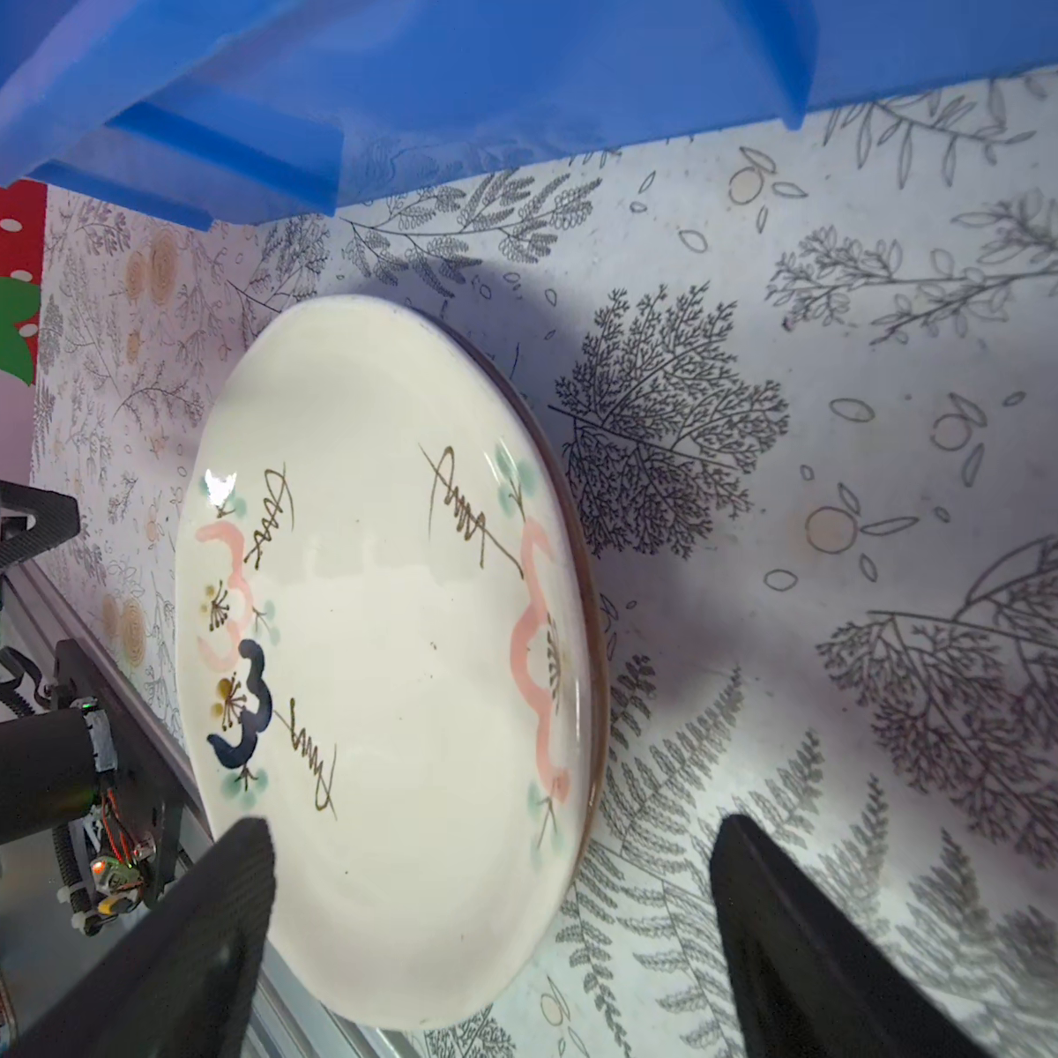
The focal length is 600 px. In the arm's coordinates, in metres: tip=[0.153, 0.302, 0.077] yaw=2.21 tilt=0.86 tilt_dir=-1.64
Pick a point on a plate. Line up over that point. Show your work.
Plate: pixel (394, 707)
Spot straight below the gripper: (597, 789)
Gap right in the image ≈ -0.077 m
Gap up in the image ≈ 0.000 m
Image right, in the arm's axes = (cos(yaw), sin(yaw)) = (cos(2.21), sin(2.21)) = (-0.597, 0.803)
Image up, in the arm's axes = (-sin(yaw), cos(yaw)) = (-0.803, -0.597)
Move = gap right * image right + gap up * image up = -0.077 * (-0.597, 0.803) + 0.000 * (-0.803, -0.597) = (0.046, -0.062) m
Goal = tip + move = (0.153, 0.302) + (0.046, -0.062) = (0.199, 0.240) m
Length of the move = sqrt(0.046^2 + (-0.062)^2) = 0.077 m
Lined up already (within 0.02 m)? 0.077 >= 0.02, so no
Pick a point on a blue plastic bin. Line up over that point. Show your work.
Blue plastic bin: pixel (248, 112)
Spot straight below the gripper: (597, 789)
Gap right in the image ≈ -0.075 m
Gap up in the image ≈ 0.147 m
Image right, in the arm's axes = (cos(yaw), sin(yaw)) = (cos(2.21), sin(2.21)) = (-0.597, 0.803)
Image up, in the arm's axes = (-sin(yaw), cos(yaw)) = (-0.803, -0.597)
Move = gap right * image right + gap up * image up = -0.075 * (-0.597, 0.803) + 0.147 * (-0.803, -0.597) = (-0.073, -0.148) m
Goal = tip + move = (0.153, 0.302) + (-0.073, -0.148) = (0.080, 0.154) m
Length of the move = sqrt((-0.073)^2 + (-0.148)^2) = 0.165 m
Lined up already (within 0.02 m)? 0.165 >= 0.02, so no
